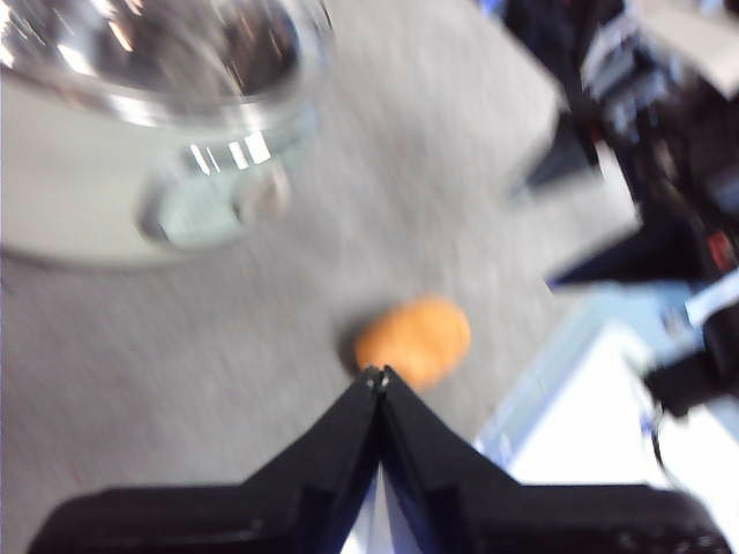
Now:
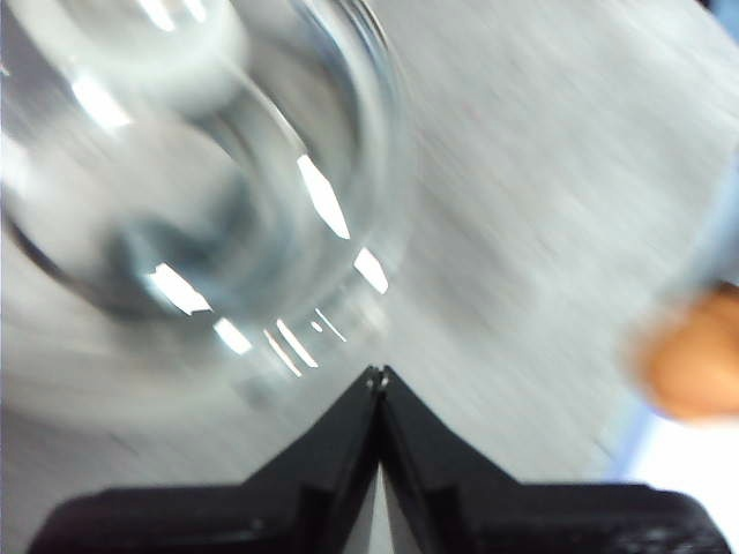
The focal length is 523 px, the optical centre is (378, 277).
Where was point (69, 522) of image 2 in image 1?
on the gripper
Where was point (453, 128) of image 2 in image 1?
[383, 143]
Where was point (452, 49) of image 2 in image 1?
[388, 92]
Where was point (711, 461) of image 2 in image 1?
[610, 459]
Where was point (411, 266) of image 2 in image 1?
[333, 230]
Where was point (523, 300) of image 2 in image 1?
[434, 283]
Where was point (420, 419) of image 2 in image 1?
on the gripper
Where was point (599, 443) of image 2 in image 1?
[499, 416]
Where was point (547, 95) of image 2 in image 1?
[467, 143]
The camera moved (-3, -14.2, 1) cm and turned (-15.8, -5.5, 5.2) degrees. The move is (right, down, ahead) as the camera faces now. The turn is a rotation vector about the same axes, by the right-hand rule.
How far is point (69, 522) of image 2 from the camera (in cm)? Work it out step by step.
Match in image 1: it moves with the camera, so can't triangulate
Depth ≈ 5.3 cm
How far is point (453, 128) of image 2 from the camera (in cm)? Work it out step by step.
Match in image 1: (383, 143)
Lens distortion: small
With the camera's turn undone = (383, 143) rotated by (15.8, 5.5, -5.2) degrees = (416, -30)
Parallax in y = -30 - 128 = -158 px
Pixels from centre = -30 - 277 = -307 px
Depth = (focal length × move down - pixels from centre × move ahead) / parallax = (523 × (-14.2) - (-307) × 1) / (-158) = (-7426.6 - (-307)) / (-158) = -7119.6 / (-158) = 45.1 cm
